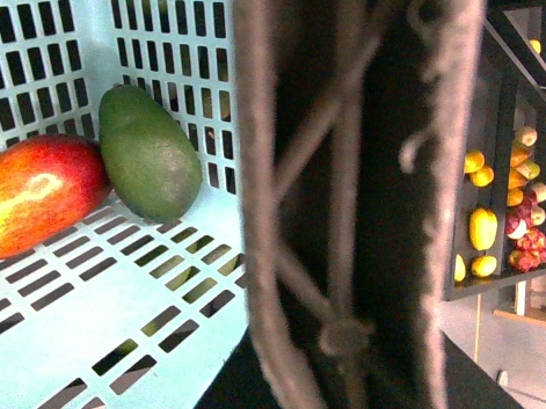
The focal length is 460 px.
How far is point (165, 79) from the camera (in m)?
0.300
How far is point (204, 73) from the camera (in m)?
0.279
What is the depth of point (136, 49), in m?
0.300
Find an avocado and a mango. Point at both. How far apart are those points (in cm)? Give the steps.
Avocado: at (150, 152), depth ≈ 27.8 cm
Mango: at (7, 198), depth ≈ 25.1 cm
Offset across the image ≈ 7.6 cm
Depth offset = 27.8 - 25.1 = 2.7 cm
Distance = √(offset across the image² + depth offset²) = √(7.6² + 2.7²) = 8.1 cm
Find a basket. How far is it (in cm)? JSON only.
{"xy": [5, 0], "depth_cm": 26.9}
